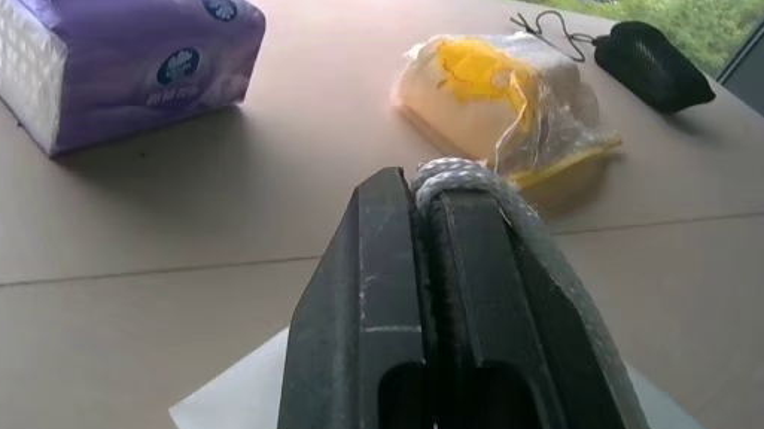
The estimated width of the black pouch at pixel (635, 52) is 65 mm.
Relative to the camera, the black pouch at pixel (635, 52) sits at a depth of 650 mm.
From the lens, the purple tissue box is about 256 mm away.
